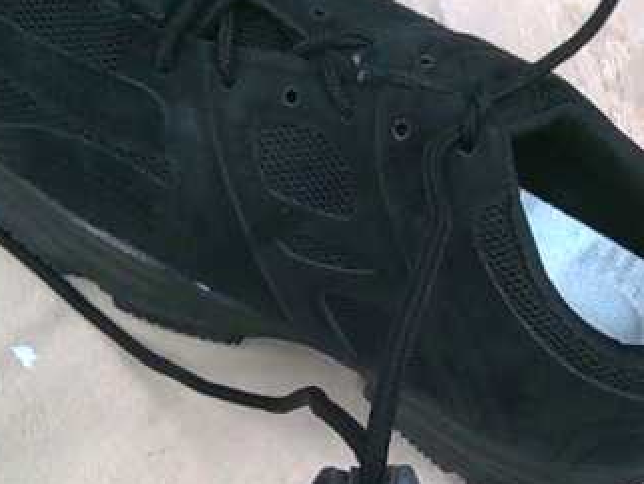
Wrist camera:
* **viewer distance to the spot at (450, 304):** 0.205 m
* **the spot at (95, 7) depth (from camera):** 0.215 m
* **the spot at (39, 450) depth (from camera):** 0.247 m
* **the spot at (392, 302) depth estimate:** 0.212 m
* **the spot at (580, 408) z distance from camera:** 0.209 m
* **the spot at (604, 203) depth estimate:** 0.243 m
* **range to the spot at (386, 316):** 0.215 m
